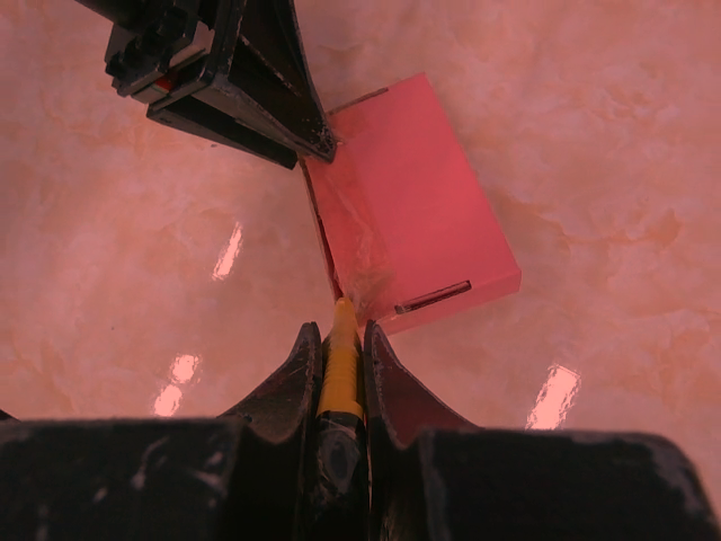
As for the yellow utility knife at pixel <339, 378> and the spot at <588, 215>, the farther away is the spot at <588, 215>.
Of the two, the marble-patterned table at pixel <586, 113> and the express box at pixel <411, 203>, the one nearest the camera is the express box.
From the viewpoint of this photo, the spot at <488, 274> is 0.195 m away.
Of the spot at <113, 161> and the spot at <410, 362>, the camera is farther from the spot at <113, 161>.
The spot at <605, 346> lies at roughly 0.237 m from the camera.
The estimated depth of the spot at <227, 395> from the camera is 0.268 m.
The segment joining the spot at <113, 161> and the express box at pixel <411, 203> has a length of 0.212 m.
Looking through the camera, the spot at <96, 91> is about 0.303 m away.
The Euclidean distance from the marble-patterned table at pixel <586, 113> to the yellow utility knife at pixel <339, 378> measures 0.229 m.
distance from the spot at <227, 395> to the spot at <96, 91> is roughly 0.228 m
